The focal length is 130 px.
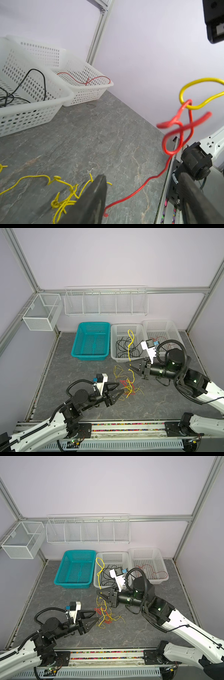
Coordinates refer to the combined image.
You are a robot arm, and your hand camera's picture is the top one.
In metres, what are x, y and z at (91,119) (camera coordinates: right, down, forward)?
(-0.073, 0.028, 0.518)

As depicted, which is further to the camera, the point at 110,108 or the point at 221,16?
the point at 110,108

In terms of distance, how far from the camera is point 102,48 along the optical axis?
2.772 ft

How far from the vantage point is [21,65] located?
484mm

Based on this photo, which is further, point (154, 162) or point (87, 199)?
point (154, 162)

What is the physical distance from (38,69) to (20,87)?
0.089 m

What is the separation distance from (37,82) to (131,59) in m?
0.501

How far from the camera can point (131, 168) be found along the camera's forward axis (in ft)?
1.300

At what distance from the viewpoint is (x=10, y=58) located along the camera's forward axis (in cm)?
50.2

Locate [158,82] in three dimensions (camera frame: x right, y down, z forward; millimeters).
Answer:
(269, -160, 690)

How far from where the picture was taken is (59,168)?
12.99 inches

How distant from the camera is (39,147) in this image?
35.7cm

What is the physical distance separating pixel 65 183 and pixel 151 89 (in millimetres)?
598

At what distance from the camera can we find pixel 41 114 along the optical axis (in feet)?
1.187

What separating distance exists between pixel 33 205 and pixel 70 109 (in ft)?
0.991

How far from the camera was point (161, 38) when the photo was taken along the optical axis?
0.635 m

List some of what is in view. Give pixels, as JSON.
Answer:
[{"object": "red cable", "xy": [181, 127]}]

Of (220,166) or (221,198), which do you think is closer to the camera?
(221,198)
